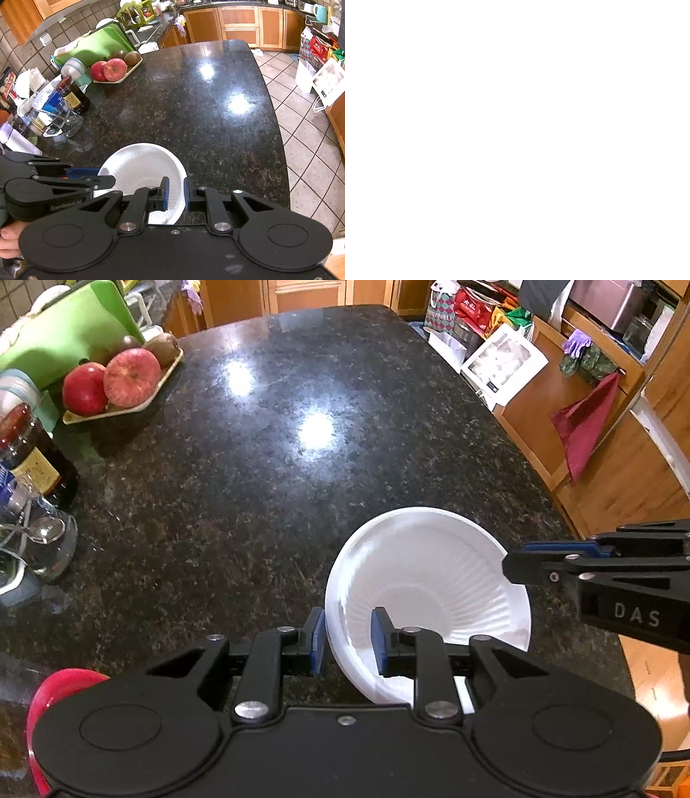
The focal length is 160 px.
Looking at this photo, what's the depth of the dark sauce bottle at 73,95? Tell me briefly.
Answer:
It's 15.9 inches away.
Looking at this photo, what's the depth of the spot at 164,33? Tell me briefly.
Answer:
It's 47.3 inches away.
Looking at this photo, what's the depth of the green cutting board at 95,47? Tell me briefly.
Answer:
It's 21.6 inches away.
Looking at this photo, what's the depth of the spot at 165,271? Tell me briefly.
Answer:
It's 1.4 inches away.
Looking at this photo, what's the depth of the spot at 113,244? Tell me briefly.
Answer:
It's 1.7 inches away.
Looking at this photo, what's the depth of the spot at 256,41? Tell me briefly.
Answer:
It's 76.5 inches away.
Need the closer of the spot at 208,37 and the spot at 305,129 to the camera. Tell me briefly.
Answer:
The spot at 305,129, by the look of it.
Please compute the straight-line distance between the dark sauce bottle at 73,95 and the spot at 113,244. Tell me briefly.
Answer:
Around 19.6 inches.
